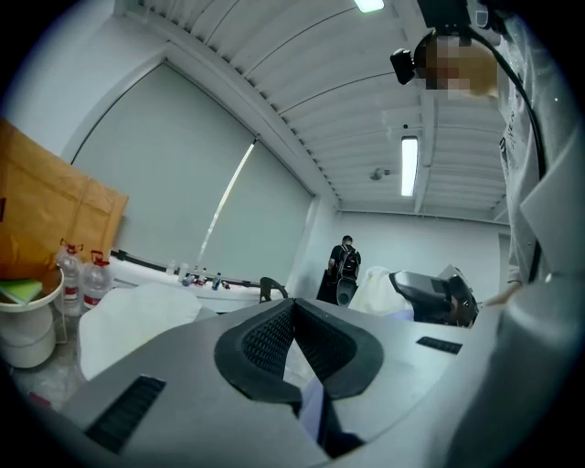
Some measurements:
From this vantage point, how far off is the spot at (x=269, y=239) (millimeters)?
2373 millimeters

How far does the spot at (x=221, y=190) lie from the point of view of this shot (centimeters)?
166.1 centimeters

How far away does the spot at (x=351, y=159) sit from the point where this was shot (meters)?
2.283 meters

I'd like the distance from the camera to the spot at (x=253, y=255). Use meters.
2.160 meters

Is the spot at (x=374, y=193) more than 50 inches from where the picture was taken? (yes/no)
yes

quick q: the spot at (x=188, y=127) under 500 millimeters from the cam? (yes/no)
no

